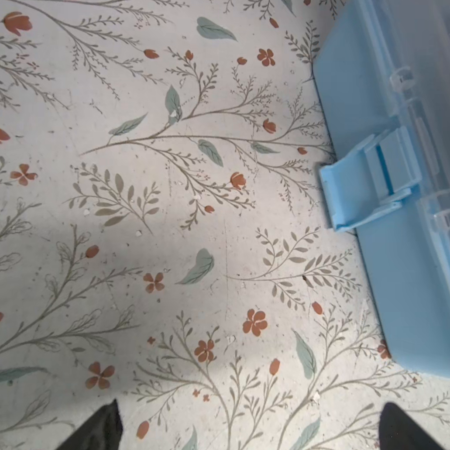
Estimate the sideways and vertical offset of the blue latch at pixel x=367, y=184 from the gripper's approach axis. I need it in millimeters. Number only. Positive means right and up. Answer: [81, 38]
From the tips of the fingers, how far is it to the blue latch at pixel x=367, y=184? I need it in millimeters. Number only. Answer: 157
